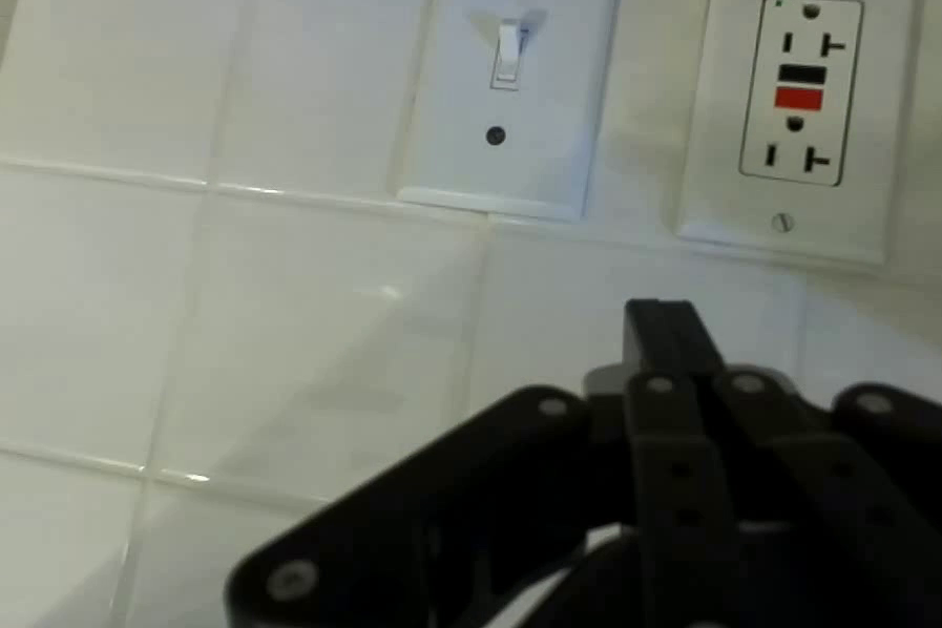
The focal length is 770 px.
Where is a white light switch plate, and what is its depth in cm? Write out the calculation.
Location: (511, 172)
Opposite edges: (424, 49), (605, 77)
Size in pixels = sqrt((605 - 424)^2 + (77 - 49)^2) = 183 px
Physical size ≈ 6.9 cm
Depth = focal length * physical size / size in pixels = 770 * 6.9 / 183 = 29.0 cm
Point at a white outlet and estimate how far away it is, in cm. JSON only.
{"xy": [794, 99], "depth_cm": 26.5}
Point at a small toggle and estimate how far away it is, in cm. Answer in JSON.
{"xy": [509, 50], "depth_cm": 28.3}
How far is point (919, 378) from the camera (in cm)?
24.9
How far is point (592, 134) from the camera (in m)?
0.276
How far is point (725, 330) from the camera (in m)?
0.261
